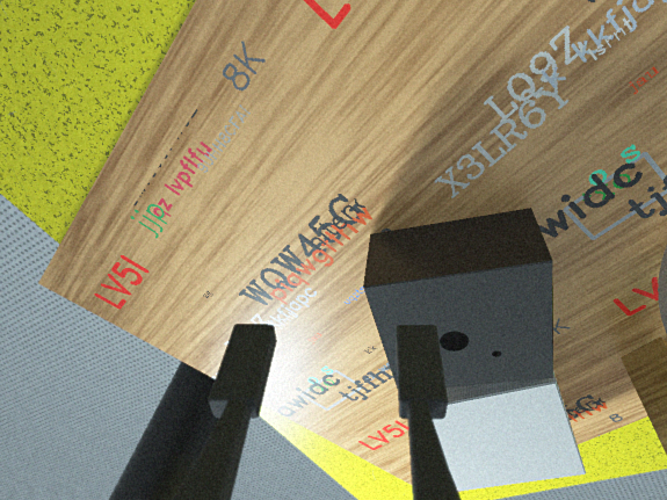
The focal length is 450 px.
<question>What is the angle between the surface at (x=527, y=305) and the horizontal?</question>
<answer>about 0°</answer>
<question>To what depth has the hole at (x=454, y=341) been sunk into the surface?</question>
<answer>about 0.7 centimetres</answer>
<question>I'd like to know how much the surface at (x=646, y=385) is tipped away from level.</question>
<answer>about 90°</answer>
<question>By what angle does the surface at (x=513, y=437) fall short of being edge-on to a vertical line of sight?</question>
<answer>about 90°</answer>
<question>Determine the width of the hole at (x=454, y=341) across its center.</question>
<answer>about 1.3 centimetres</answer>
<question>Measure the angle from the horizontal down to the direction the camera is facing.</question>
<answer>about 53°</answer>
